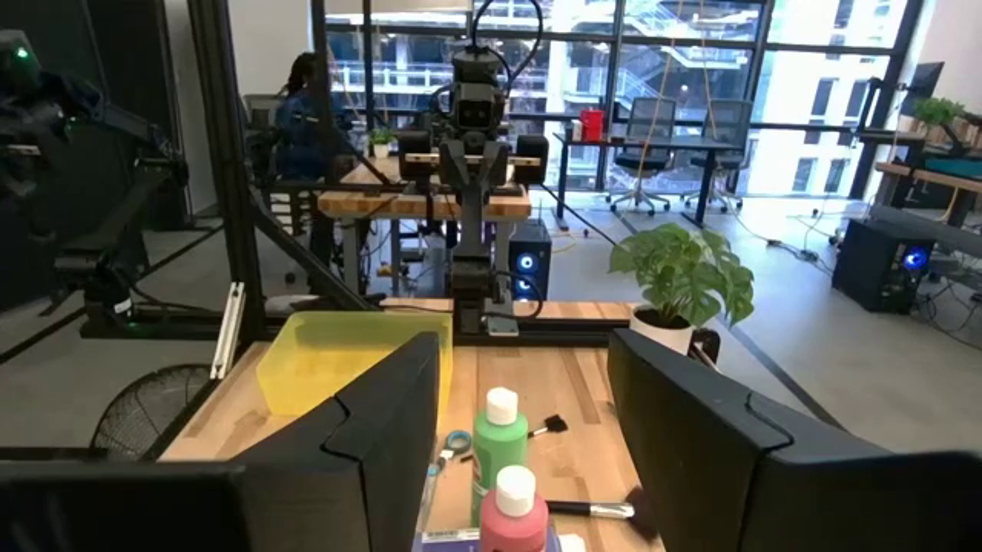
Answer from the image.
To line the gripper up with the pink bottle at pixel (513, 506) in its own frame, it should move 7 mm to the right and 217 mm down.
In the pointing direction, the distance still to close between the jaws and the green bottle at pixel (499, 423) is 265 mm.
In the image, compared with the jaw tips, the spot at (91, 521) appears lower.
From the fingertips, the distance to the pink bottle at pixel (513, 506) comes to 276 mm.
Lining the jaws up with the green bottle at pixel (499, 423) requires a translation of 0 mm to the left and 219 mm down.
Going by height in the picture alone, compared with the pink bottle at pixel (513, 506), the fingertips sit higher.
